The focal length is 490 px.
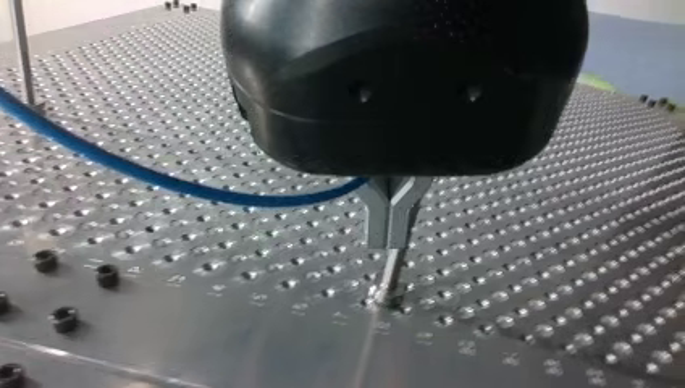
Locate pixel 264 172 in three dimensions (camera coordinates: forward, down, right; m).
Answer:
(0.343, -0.023, -0.058)

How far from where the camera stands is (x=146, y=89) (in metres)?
0.44

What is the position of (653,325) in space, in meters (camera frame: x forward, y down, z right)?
(0.266, 0.065, 0.166)

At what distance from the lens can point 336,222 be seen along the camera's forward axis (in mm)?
302

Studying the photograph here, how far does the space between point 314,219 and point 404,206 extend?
15.2cm

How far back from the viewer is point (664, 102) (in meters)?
0.76

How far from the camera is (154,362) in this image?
0.629 feet

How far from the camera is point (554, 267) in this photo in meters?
0.30

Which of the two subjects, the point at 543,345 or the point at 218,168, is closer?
the point at 543,345

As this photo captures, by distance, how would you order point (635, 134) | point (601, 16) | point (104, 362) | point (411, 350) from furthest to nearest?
point (601, 16) > point (635, 134) > point (411, 350) > point (104, 362)

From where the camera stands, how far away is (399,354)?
0.22 metres

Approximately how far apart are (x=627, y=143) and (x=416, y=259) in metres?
0.39

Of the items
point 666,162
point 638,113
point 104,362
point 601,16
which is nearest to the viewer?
point 104,362

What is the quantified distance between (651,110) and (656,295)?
20.38 inches

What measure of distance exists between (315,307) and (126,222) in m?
0.12

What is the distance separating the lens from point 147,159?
0.33 meters

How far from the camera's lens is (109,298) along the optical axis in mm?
217

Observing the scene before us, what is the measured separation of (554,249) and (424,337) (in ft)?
0.45

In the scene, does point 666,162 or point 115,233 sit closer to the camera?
point 115,233

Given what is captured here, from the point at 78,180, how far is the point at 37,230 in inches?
2.10

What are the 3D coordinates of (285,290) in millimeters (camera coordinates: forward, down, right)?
(241, 42, -30)

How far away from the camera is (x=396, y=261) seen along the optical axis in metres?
0.24

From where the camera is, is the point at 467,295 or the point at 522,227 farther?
the point at 522,227
